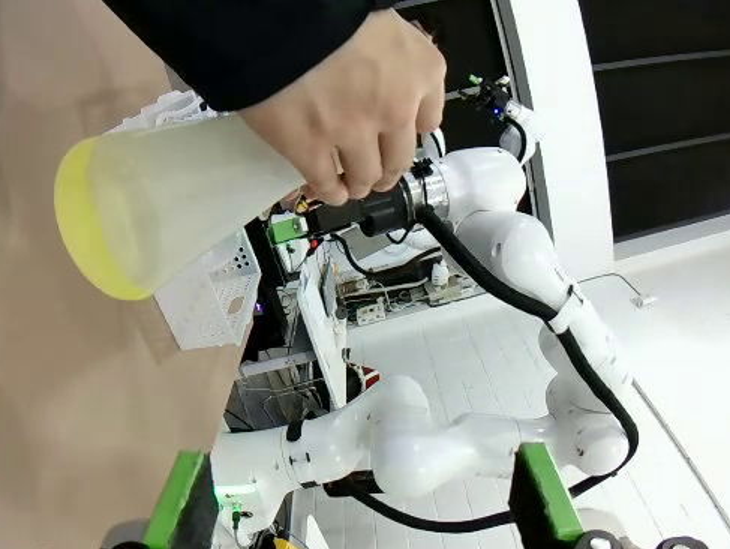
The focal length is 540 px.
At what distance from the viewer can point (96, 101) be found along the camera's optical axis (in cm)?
54.6

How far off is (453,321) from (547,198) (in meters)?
1.368

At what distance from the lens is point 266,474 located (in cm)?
82.4

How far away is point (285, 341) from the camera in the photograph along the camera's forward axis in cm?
282.0

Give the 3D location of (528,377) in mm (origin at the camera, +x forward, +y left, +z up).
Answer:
(3851, -1214, -751)

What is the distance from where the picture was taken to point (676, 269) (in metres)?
4.409

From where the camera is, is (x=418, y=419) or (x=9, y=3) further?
(x=418, y=419)

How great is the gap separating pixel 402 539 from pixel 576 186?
10.476ft

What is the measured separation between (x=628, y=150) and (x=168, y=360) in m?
4.882

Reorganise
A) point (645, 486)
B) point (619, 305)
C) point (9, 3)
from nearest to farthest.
point (9, 3) < point (645, 486) < point (619, 305)

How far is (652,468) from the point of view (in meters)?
2.740

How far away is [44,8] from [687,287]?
4.838 metres

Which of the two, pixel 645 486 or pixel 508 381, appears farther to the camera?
pixel 508 381

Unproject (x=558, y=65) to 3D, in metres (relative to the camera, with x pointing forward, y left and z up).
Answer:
(3.937, -1.534, 1.686)

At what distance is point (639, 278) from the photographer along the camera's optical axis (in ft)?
14.691

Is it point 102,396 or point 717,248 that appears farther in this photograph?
point 717,248

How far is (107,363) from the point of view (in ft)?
1.485

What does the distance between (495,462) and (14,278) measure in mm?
719

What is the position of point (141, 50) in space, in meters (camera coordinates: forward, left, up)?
(0.719, 0.331, 0.339)

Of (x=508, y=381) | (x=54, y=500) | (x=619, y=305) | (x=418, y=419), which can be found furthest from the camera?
(x=619, y=305)

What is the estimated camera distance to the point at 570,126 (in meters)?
4.171

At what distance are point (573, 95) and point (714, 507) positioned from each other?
10.565ft

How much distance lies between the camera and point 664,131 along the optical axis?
14.519ft
